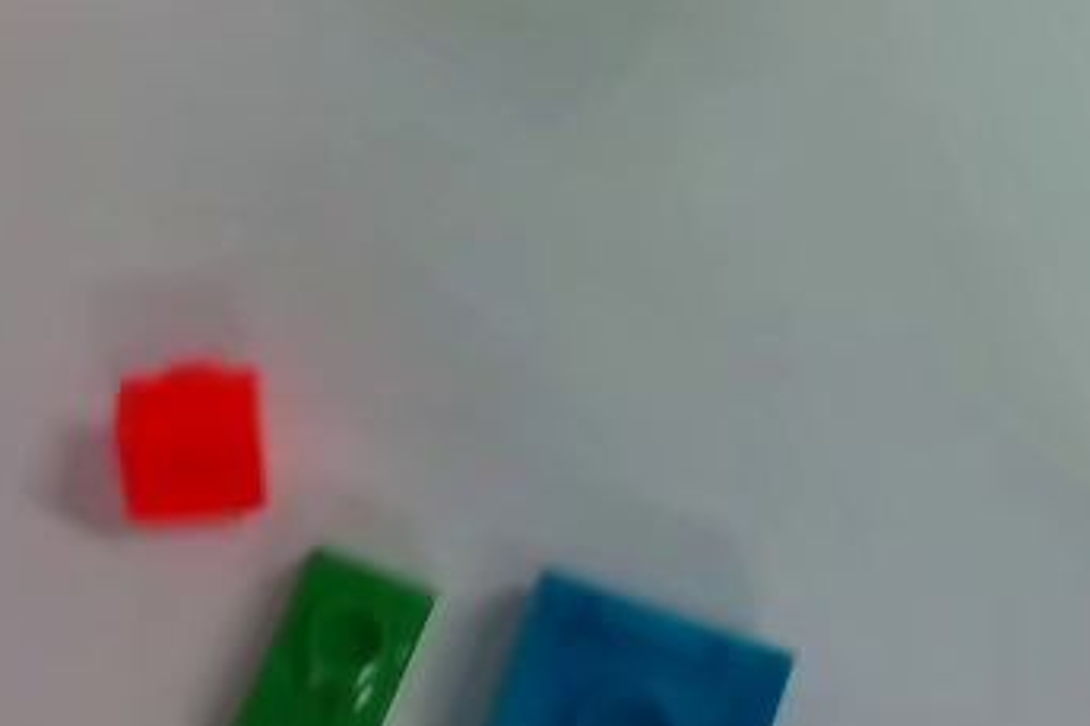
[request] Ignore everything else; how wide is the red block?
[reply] 1.5 cm
